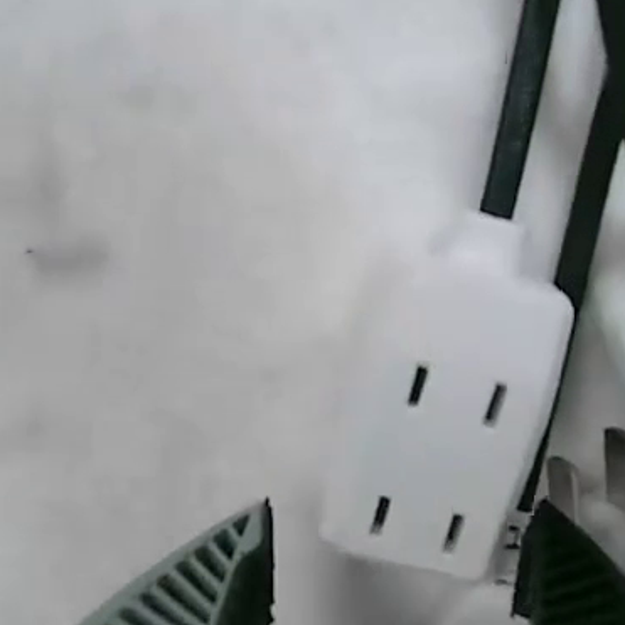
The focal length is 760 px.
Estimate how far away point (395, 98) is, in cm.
11.7
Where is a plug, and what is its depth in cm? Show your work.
Position in the image: (450, 396)
Endpoints: (390, 561), (515, 228)
Size in the image = sqrt((515 - 390)^2 + (561 - 228)^2) = 356 px
True size ≈ 5.7 cm
Distance = focal length * true size / size in the image = 760 * 5.7 / 356 = 12.2 cm
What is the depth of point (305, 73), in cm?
11.6
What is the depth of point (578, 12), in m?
0.111
